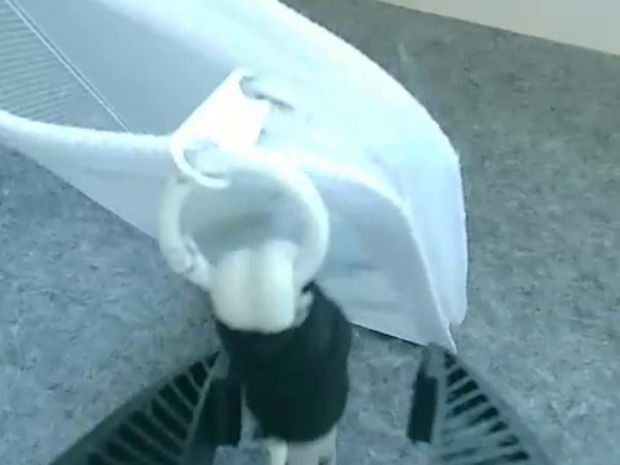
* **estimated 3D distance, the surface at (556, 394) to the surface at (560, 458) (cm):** 3
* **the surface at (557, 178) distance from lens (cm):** 35
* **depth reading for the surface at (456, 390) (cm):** 12
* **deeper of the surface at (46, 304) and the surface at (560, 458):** surface at (46, 304)
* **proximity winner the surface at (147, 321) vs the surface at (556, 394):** surface at (556, 394)
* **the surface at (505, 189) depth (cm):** 35
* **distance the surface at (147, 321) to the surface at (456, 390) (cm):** 20
